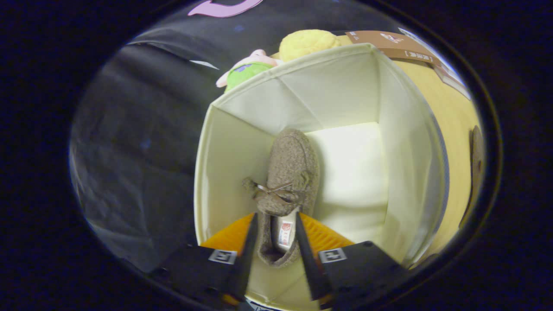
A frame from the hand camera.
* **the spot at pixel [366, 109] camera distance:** 15.1 cm
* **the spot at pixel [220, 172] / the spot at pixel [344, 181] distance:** 16.8 cm
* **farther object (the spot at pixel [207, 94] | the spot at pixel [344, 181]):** the spot at pixel [207, 94]
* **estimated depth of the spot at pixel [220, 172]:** 16.3 cm
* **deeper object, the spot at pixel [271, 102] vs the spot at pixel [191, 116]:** the spot at pixel [191, 116]
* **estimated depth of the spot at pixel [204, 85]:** 61.0 cm
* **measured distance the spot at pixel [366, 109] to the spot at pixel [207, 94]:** 80.2 cm
